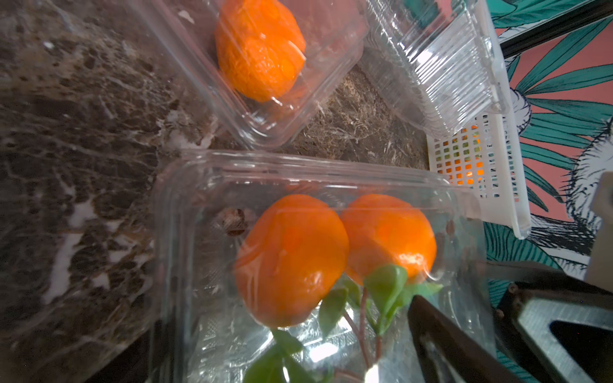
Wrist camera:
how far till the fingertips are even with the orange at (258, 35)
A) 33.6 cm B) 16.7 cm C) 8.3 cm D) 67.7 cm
C
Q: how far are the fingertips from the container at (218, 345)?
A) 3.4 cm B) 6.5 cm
B
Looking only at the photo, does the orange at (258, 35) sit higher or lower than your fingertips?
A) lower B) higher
B
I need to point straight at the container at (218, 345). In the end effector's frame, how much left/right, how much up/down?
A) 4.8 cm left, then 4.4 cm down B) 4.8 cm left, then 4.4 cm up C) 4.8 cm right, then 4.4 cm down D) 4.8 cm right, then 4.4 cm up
A
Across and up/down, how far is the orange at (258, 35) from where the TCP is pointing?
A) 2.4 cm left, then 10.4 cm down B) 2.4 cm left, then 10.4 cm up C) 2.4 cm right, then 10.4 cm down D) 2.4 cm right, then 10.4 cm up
B
